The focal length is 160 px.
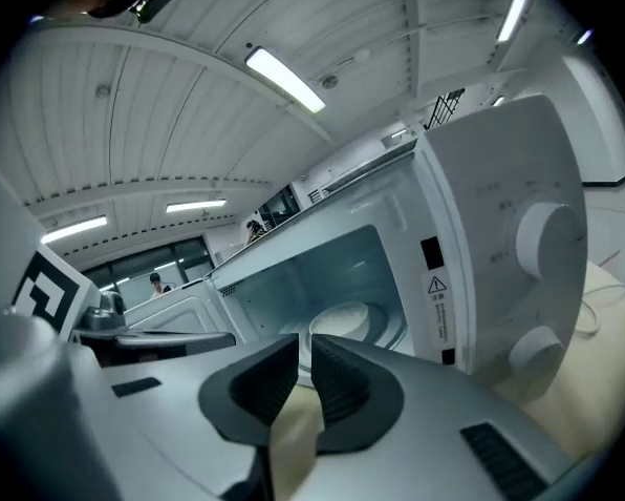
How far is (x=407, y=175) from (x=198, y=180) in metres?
3.322

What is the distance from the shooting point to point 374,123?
258.0 cm

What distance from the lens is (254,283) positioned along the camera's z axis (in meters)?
0.341

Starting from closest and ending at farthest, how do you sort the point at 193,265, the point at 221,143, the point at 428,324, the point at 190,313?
1. the point at 428,324
2. the point at 190,313
3. the point at 221,143
4. the point at 193,265

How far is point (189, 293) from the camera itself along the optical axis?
22.8 centimetres

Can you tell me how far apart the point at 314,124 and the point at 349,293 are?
9.164 ft

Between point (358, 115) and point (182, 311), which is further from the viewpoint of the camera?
point (358, 115)

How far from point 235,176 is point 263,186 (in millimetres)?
924

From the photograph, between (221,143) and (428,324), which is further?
(221,143)

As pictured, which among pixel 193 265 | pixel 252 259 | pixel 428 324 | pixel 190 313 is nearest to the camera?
pixel 428 324

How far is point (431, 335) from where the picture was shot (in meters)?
0.110

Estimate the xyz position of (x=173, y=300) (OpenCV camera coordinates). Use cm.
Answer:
(-23.2, 8.4, 20.5)

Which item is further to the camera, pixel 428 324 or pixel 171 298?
pixel 171 298

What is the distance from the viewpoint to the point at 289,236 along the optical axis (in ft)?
0.489

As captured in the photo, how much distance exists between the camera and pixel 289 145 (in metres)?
2.819

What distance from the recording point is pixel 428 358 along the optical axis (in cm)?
11.5

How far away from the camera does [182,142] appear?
1491 mm

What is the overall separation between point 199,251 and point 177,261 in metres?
0.700

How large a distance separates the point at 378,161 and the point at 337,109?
116.1 cm

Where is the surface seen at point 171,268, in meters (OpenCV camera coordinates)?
(-3.593, 0.437, 3.204)

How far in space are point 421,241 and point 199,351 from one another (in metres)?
0.192

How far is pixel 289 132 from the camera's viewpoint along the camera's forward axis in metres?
2.453

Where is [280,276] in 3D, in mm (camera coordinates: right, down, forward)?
(-88, 72, 427)
